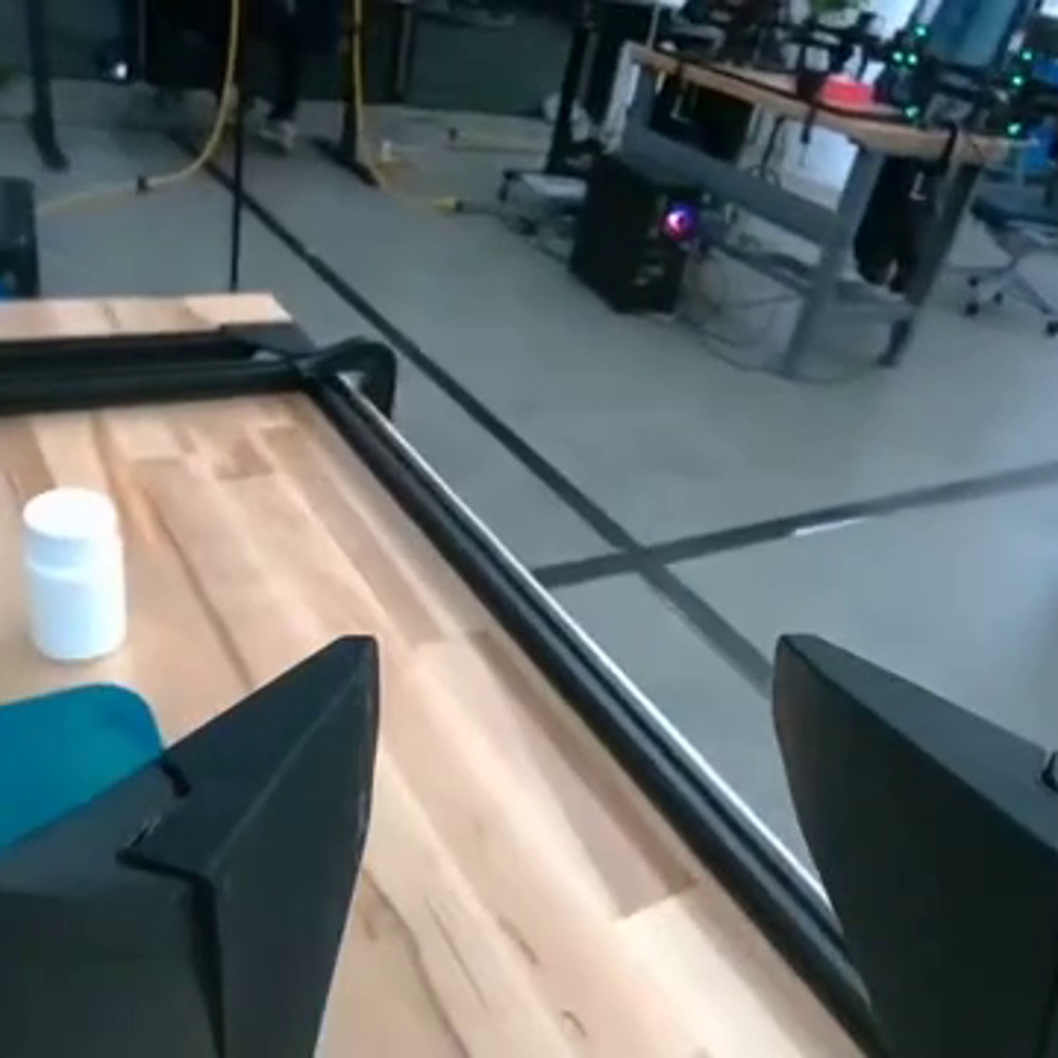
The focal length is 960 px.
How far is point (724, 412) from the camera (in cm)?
305.2
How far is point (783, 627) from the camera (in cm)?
210.7
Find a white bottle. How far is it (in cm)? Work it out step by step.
Position in the image: (74, 539)
Edges: (68, 488), (82, 661)
Size in the image = sqrt((82 - 68)**2 + (661 - 488)**2) = 174 px
Physical size ~ 7.8 cm
Distance = focal length * physical size / size in the image = 960 * 7.8 / 174 = 43.0 cm
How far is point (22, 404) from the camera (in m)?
0.598
